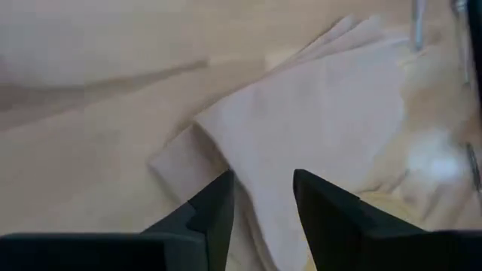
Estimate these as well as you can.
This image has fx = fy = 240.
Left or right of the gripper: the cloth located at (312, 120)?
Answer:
right
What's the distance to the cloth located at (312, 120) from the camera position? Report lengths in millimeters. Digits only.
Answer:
204
